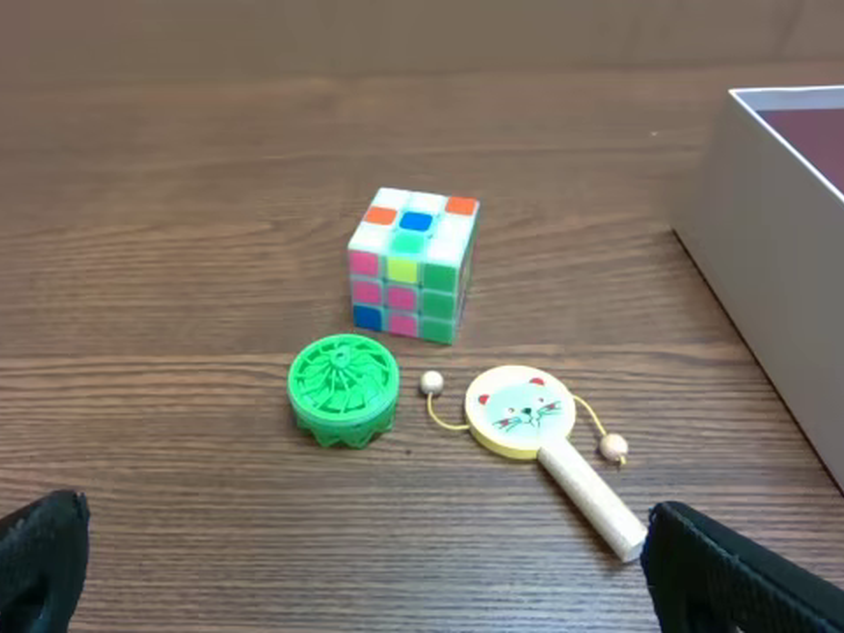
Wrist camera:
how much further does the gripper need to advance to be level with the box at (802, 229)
~6.8 inches

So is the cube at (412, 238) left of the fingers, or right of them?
right

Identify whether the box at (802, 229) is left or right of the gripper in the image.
right

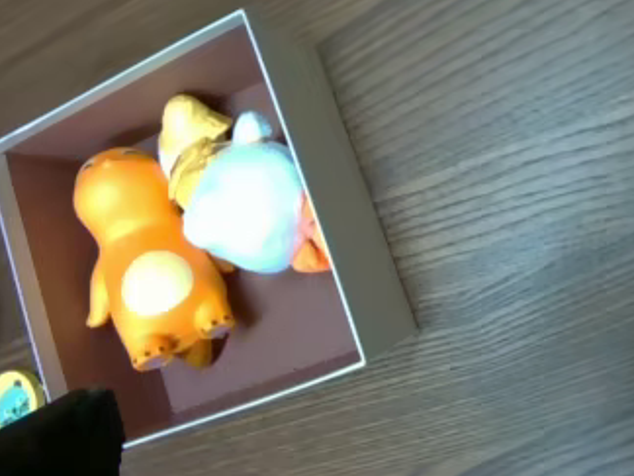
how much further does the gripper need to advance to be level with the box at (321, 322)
~10.4 inches

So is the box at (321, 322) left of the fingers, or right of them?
left

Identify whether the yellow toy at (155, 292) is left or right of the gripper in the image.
left

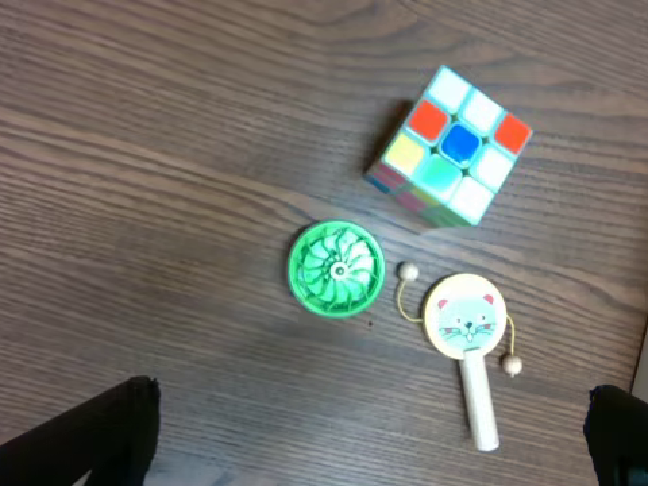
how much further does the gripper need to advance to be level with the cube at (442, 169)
~5.1 inches

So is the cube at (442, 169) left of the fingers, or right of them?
right

